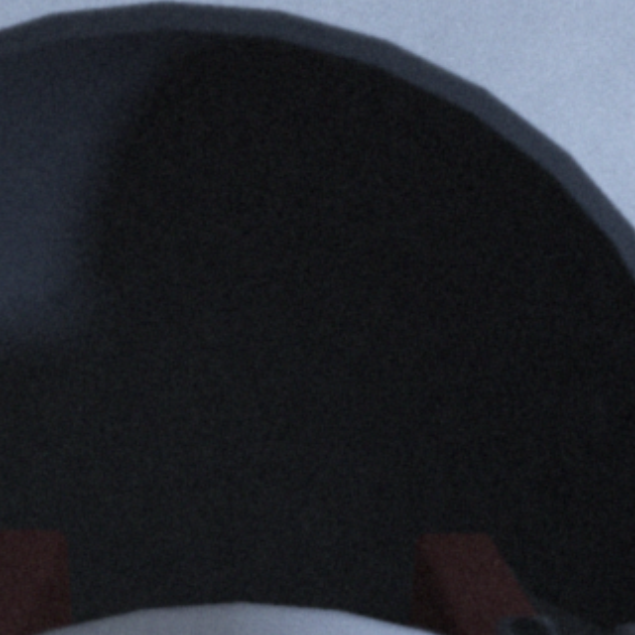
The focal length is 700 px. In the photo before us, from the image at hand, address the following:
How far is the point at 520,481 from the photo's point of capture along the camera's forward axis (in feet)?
0.427

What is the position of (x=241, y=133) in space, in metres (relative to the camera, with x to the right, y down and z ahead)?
(-0.012, -0.028, 0.106)

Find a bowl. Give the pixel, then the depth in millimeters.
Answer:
(187, 340), 130 millimeters

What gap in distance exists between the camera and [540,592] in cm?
12.9

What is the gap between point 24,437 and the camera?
0.432ft

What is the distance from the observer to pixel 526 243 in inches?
4.17

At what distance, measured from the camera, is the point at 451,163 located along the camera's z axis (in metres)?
0.100

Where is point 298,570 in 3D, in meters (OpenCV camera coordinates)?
(-0.004, 0.053, 0.145)

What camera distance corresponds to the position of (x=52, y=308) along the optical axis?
12.5 centimetres

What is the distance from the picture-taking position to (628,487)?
0.377 feet

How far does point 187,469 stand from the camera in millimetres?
137
